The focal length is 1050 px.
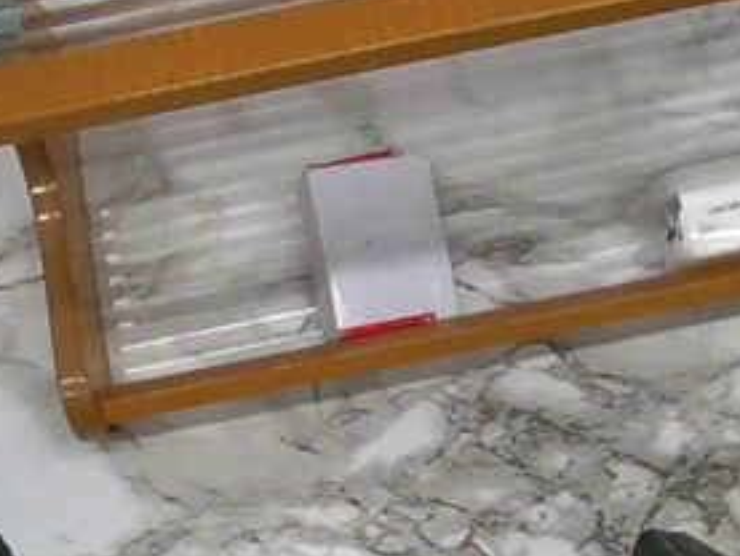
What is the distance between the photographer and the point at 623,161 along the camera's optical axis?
0.444 meters

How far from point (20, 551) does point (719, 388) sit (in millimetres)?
278

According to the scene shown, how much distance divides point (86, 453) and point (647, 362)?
0.731 feet

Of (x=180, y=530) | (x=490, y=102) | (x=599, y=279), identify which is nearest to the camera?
(x=180, y=530)

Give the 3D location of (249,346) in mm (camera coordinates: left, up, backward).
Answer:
(48, -28, -419)

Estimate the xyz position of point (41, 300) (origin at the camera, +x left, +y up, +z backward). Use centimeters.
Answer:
(13.4, -1.0, -43.1)

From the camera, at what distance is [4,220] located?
17.54 inches

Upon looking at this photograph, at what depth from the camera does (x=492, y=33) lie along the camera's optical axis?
11.17 inches

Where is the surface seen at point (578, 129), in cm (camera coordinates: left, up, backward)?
(-8.7, 6.1, -45.0)

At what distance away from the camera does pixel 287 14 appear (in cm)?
28.5

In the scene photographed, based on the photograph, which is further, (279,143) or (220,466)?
(279,143)

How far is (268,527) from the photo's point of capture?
0.391 meters

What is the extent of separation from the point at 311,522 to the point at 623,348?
14.0 cm

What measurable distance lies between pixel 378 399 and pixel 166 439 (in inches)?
3.31

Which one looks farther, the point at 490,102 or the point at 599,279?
the point at 490,102

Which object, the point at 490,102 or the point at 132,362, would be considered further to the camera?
the point at 490,102

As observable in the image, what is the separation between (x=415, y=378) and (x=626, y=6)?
17.5cm

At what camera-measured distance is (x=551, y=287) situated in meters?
0.424

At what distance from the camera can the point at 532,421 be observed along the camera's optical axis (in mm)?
403

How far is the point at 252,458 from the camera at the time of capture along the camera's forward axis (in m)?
0.402

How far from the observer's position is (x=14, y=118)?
0.904 ft

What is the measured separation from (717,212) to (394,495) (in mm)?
162

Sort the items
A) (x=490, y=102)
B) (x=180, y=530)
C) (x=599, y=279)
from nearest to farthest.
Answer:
(x=180, y=530) → (x=599, y=279) → (x=490, y=102)
